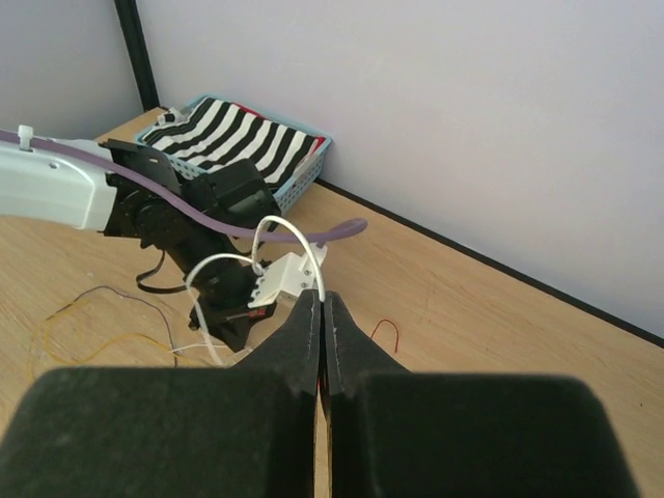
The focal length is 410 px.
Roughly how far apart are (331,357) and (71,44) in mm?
942

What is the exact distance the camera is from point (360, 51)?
615mm

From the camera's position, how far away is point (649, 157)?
1.631 ft

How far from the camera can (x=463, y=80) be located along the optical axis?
560mm

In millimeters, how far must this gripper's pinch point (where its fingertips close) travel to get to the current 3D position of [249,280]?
321

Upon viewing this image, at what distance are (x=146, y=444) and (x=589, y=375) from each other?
2.175ft

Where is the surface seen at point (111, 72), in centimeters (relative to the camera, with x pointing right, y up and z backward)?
(-47.3, 38.1, -85.6)

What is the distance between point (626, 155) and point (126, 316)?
69.6 centimetres

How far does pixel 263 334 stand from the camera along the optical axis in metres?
0.565

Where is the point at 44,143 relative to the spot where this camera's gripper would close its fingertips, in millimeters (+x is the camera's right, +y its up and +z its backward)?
(-208, 97, -147)

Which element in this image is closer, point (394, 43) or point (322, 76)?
point (394, 43)

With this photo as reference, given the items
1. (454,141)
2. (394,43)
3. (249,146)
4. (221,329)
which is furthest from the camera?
(249,146)

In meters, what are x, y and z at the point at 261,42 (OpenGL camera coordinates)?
(-0.125, 0.362, -0.700)

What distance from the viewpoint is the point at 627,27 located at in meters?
0.434

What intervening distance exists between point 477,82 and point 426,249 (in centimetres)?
27.1

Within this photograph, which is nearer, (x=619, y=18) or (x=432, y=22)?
(x=619, y=18)

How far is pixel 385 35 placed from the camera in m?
0.580

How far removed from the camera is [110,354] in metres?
0.528

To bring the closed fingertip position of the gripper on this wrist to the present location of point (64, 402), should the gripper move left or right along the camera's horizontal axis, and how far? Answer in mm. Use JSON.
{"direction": "left", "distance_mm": 16}

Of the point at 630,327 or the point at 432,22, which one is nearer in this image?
the point at 432,22

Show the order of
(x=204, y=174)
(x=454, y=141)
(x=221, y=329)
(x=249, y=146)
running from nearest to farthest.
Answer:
(x=204, y=174) → (x=221, y=329) → (x=454, y=141) → (x=249, y=146)

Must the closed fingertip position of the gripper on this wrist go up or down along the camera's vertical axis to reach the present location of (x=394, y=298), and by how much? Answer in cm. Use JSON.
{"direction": "down", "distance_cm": 5.3}

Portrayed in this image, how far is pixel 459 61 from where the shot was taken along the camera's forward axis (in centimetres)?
54.7

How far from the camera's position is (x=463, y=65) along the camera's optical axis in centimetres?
54.9

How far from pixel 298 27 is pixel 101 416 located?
0.718m

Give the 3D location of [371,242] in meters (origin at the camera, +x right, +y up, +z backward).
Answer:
(0.064, 0.016, -0.697)

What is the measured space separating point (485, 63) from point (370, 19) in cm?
17.4
